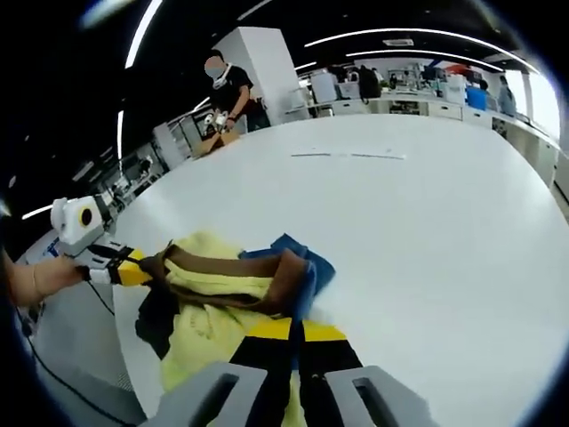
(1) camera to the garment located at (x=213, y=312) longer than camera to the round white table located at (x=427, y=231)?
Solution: No
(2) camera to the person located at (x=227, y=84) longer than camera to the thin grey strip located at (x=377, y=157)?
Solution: Yes
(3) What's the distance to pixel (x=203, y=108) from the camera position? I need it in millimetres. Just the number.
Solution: 4536
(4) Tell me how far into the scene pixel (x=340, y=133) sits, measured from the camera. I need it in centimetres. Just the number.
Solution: 54.4
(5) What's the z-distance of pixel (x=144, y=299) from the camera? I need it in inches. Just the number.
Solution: 8.3
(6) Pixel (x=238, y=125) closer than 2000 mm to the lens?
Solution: Yes
